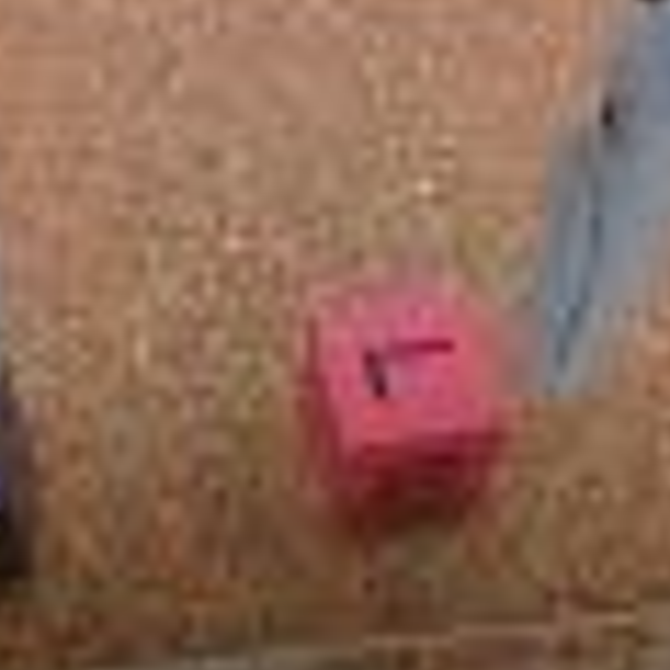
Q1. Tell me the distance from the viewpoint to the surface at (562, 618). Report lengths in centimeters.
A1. ~25.8 centimeters.

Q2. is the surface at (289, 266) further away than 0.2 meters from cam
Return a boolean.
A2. True

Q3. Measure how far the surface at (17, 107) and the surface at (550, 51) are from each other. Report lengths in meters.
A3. ~0.152 meters.

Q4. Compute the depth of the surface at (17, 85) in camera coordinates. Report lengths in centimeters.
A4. ~32.2 centimeters.

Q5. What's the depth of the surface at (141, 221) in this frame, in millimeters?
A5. ~302 millimeters.

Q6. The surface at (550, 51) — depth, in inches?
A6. ~13.7 inches.

